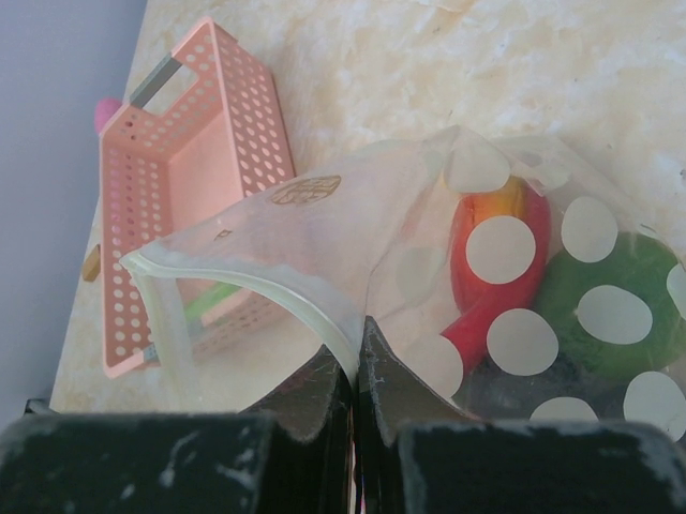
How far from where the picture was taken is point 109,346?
1.433ft

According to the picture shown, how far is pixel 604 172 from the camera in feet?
0.897

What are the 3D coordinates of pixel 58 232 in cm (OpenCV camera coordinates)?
(-43.0, -3.6, 72.1)

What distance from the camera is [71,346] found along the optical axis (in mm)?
669

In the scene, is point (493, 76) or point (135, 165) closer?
point (493, 76)

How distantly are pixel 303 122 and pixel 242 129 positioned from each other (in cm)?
7.7

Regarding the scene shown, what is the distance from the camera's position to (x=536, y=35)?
32.0 centimetres

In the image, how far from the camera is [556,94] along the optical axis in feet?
0.992

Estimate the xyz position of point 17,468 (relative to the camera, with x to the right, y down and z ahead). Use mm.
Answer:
(-22, 14, 32)

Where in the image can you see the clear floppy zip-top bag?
(386, 203)

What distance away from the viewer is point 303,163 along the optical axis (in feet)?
1.451

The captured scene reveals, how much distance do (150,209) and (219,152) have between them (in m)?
0.103

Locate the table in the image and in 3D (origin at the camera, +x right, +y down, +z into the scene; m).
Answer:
[665, 86], at (0.191, -0.101, 0.261)

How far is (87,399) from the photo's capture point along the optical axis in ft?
2.001

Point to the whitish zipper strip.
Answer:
[236, 281]

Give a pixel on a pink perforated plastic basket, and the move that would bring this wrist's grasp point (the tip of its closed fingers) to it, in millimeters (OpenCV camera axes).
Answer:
(129, 214), offset (-237, -68, 369)

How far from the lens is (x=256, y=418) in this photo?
3.4cm

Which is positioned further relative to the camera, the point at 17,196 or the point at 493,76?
the point at 17,196

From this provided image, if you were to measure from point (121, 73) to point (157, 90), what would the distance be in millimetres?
344

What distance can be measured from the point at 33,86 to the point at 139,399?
1.593ft

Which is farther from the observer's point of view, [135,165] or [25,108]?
[25,108]
